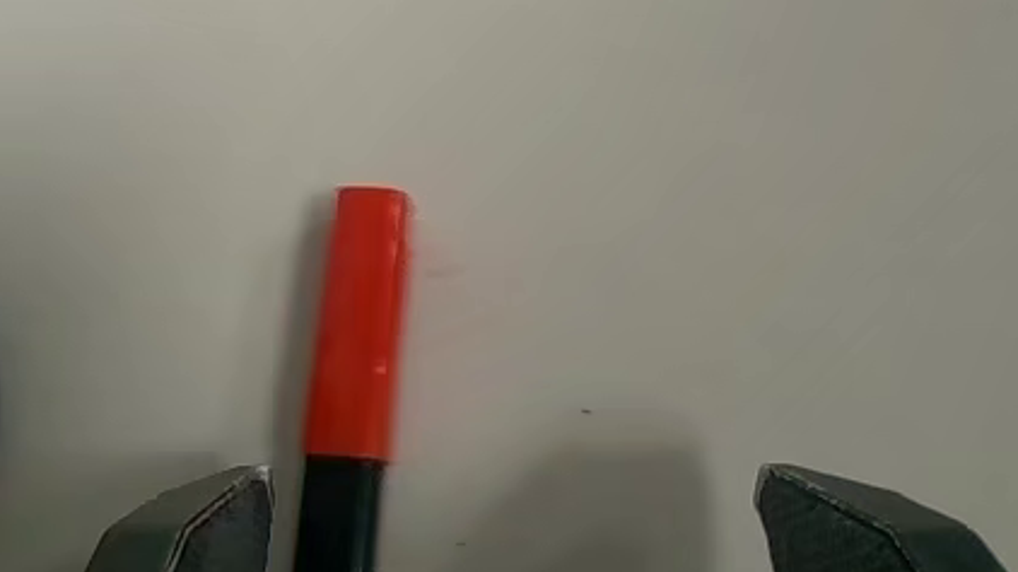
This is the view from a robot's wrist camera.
Locate the red cap and estimate the distance from the camera (centimeters).
(363, 317), 11.4 centimeters

